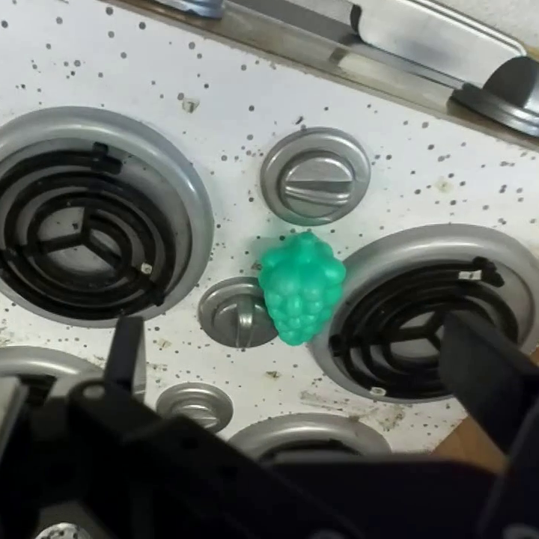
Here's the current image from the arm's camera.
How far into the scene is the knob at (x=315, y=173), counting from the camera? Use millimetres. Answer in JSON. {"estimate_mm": 263}
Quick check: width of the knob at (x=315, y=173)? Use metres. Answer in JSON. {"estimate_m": 0.05}
